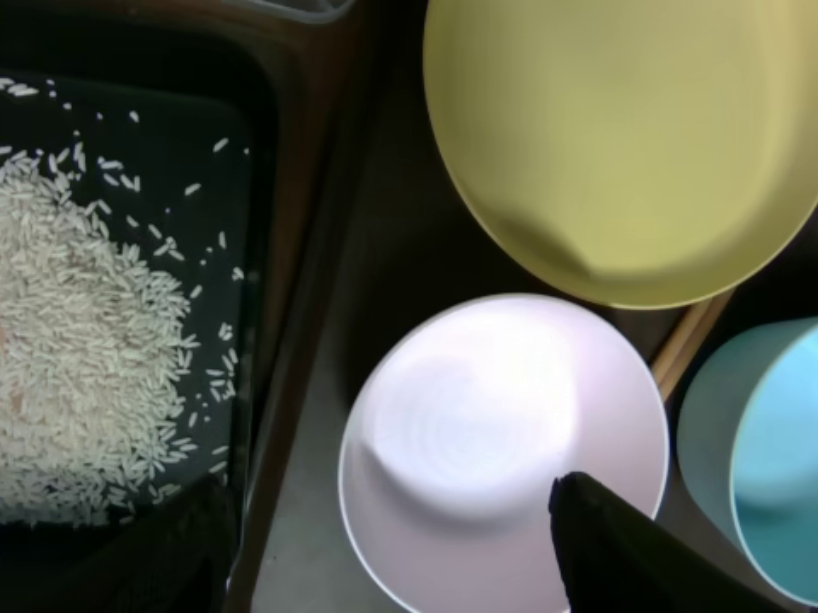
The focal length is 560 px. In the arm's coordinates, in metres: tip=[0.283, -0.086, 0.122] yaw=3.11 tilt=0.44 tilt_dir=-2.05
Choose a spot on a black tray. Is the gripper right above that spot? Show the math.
Black tray: at (234, 103)
Spot straight below the gripper: (322, 370)
Offset right in the image ≈ -0.034 m
Offset up in the image ≈ 0.103 m
Image right, in the arm's axes = (cos(yaw), sin(yaw)) = (cos(3.11), sin(3.11)) = (-1.000, 0.032)
Image up, in the arm's axes = (-sin(yaw), cos(yaw)) = (-0.032, -1.000)
Move = offset right × image right + offset up × image up = -0.034 × (-1.000, 0.032) + 0.103 × (-0.032, -1.000) = (0.031, -0.104) m
New position = tip + move = (0.283, -0.086) + (0.031, -0.104) = (0.314, -0.190) m
Distance to move = √(0.031² + (-0.104)²) = 0.109 m
Lined up (within 0.02 m)? 0.109 ≥ 0.02, so no
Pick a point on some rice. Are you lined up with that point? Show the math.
Rice: at (29, 343)
Spot straight below the gripper: (322, 370)
Offset right in the image ≈ -0.105 m
Offset up in the image ≈ 0.014 m
Image right, in the arm's axes = (cos(yaw), sin(yaw)) = (cos(3.11), sin(3.11)) = (-1.000, 0.032)
Image up, in the arm's axes = (-sin(yaw), cos(yaw)) = (-0.032, -1.000)
Move = offset right × image right + offset up × image up = -0.105 × (-1.000, 0.032) + 0.014 × (-0.032, -1.000) = (0.105, -0.017) m
New position = tip + move = (0.283, -0.086) + (0.105, -0.017) = (0.388, -0.103) m
Distance to move = √(0.105² + (-0.017)²) = 0.106 m
Lined up (within 0.02 m)? 0.106 ≥ 0.02, so no
